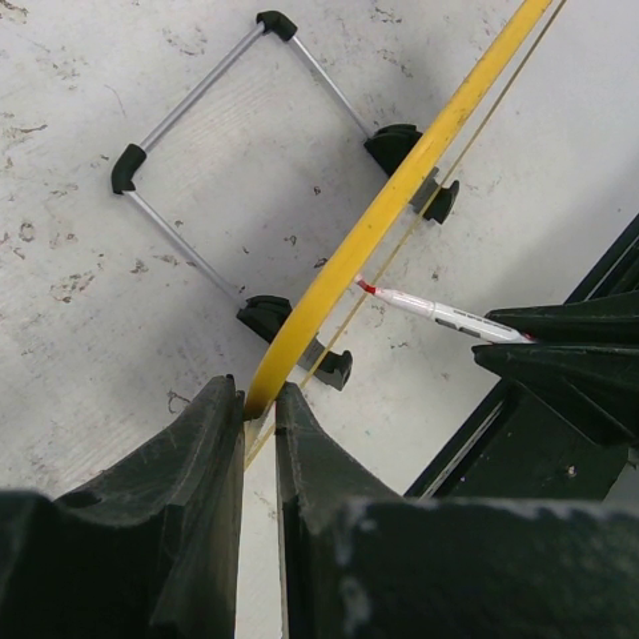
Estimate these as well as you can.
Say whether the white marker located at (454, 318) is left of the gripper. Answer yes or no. no
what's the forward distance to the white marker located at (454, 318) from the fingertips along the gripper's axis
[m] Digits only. 0.100
